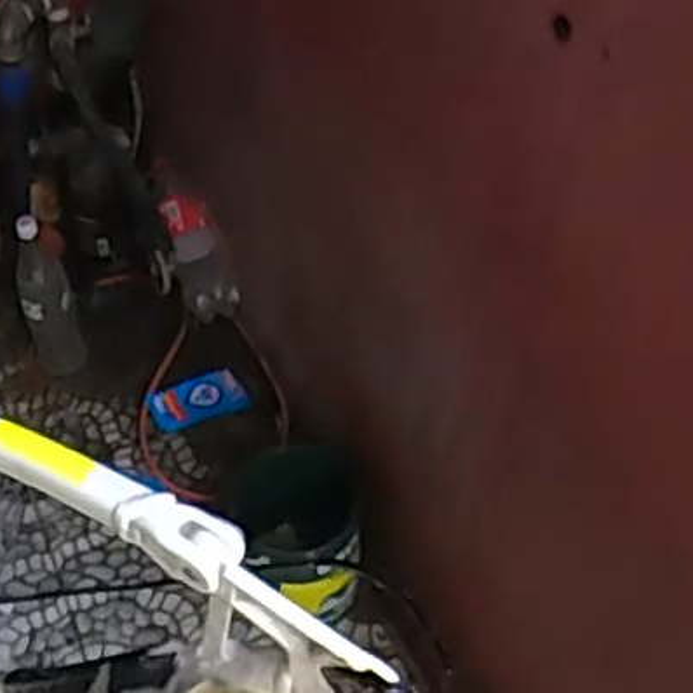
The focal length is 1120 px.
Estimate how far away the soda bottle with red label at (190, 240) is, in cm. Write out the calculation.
Edges: (162, 158), (219, 316)
Real size: about 26.0 cm
Size in the image = sqrt((219 - 162)^2 + (316 - 158)^2) = 168 px
Distance = focal length * real size / size in the image = 1120 * 26.0 / 168 = 173.3 cm
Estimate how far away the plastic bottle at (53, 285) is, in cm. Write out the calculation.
Edges: (24, 214), (65, 376)
Real size: about 26.6 cm
Size in the image = sqrt((65 - 24)^2 + (376 - 214)^2) = 167 px
Distance = focal length * real size / size in the image = 1120 * 26.6 / 167 = 178.4 cm
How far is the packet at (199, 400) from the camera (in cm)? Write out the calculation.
Edges: (151, 417), (243, 385)
Real size: about 15.6 cm
Size in the image = sqrt((243 - 151)^2 + (417 - 385)^2) = 97 px
Distance = focal length * real size / size in the image = 1120 * 15.6 / 97 = 180.1 cm
